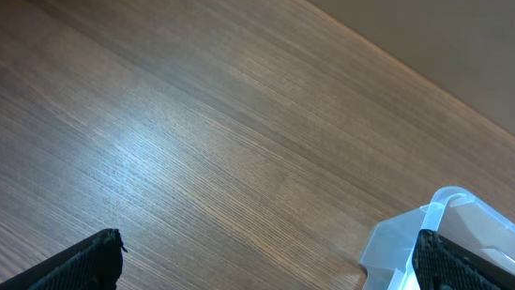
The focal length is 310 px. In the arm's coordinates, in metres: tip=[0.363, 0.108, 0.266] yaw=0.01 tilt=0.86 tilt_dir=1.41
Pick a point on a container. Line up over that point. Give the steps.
Container: pixel (455, 215)
Where the gripper would land: (219, 254)
Gap right in the picture ≈ 0.228 m
Gap up in the picture ≈ 0.039 m
Picture right, in the arm's axes = (cos(yaw), sin(yaw)) = (cos(0.01), sin(0.01)) = (1.000, 0.010)
Picture up, in the arm's axes = (-sin(yaw), cos(yaw)) = (-0.010, 1.000)
Move = gap right * picture right + gap up * picture up = 0.228 * (1.000, 0.010) + 0.039 * (-0.010, 1.000) = (0.228, 0.041) m
Goal = tip + move = (0.363, 0.108) + (0.228, 0.041) = (0.591, 0.149) m
Distance to move = sqrt(0.228^2 + 0.041^2) = 0.232 m
Lined up to begin with (within 0.02 m)? 0.232 >= 0.02, so no
